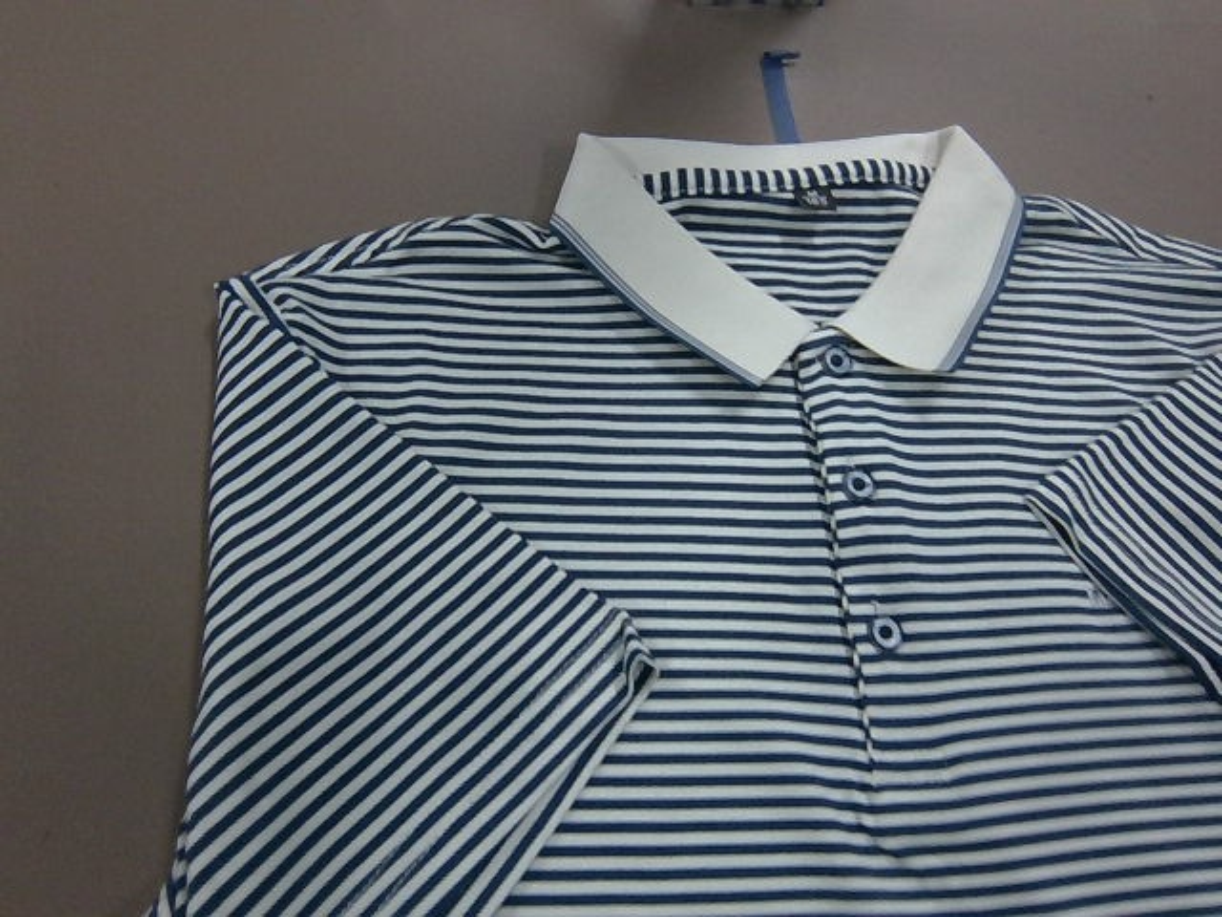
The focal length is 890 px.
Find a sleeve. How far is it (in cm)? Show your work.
Position in the image: (417, 688)
Endpoints: (207, 598), (643, 646)
Apparent span = √((643 - 207)² + (646 - 598)²) = 439 px
Real span ≈ 13.2 cm
Distance from the camera = focal length × real span / apparent span = 890 × 13.2 / 439 = 26.8 cm
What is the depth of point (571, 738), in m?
0.261
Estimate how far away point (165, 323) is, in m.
0.302
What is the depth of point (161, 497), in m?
0.278
